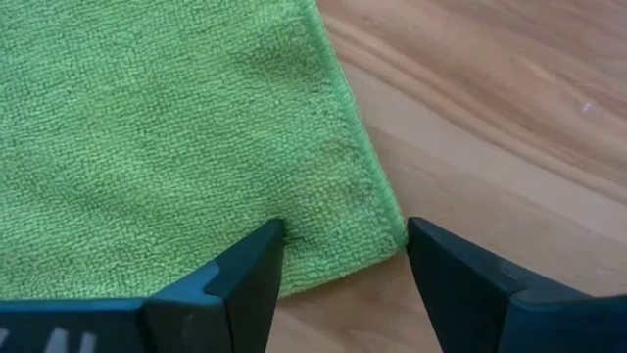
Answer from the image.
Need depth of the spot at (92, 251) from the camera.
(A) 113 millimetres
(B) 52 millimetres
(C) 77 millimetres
A

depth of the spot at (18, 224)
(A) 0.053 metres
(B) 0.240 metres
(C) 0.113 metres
C

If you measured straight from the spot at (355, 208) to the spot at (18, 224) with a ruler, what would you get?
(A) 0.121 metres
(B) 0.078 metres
A

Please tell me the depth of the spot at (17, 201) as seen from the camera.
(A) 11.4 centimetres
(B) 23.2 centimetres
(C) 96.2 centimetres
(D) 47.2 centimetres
A

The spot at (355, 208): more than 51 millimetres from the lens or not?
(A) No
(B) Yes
B

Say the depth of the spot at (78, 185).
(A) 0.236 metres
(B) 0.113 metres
B

